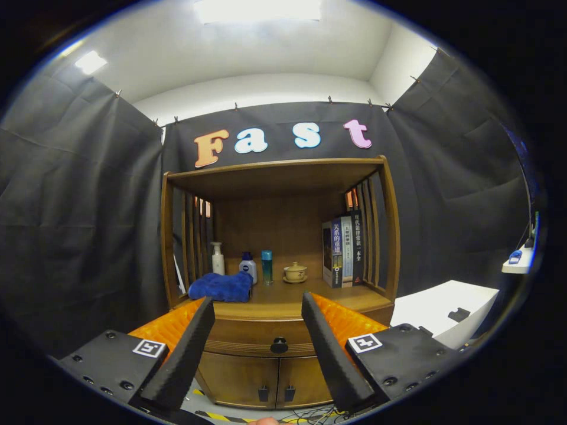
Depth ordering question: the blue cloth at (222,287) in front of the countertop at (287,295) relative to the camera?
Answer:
Yes
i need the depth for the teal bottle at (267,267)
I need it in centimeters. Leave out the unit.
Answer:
69.0
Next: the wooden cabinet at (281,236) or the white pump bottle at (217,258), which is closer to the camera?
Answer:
white pump bottle
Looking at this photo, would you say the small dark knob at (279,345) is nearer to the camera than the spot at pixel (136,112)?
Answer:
Yes
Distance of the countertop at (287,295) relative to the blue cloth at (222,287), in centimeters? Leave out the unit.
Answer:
20.4
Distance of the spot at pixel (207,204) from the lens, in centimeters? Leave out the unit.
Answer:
74.3
